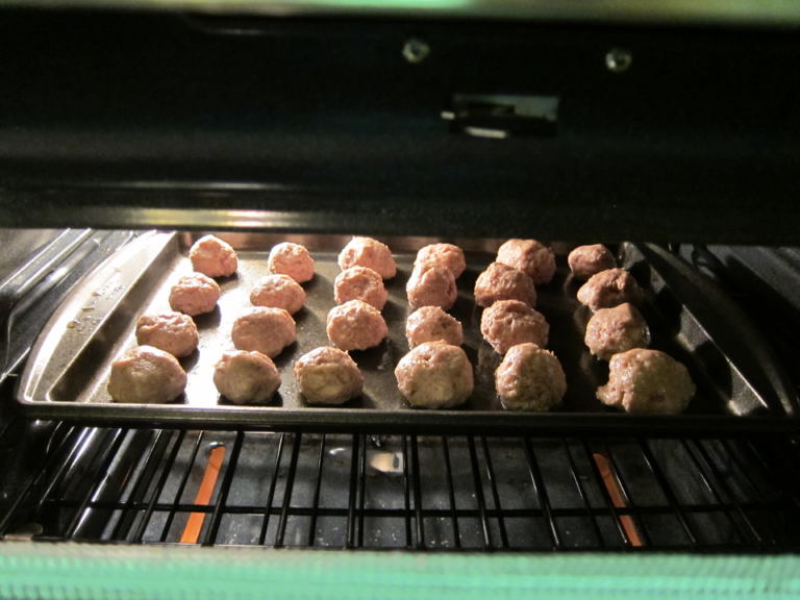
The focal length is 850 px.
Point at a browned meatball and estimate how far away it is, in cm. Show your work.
Location: (647, 383)
Endpoints: (598, 388), (694, 389)
Size in the image = sqrt((694 - 598)^2 + (389 - 388)^2) = 96 px
Actual size: about 5.0 cm
Depth = focal length * actual size / size in the image = 850 * 5.0 / 96 = 44.3 cm
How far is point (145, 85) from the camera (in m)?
0.265
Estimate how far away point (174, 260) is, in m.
0.570
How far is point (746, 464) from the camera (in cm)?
41.9
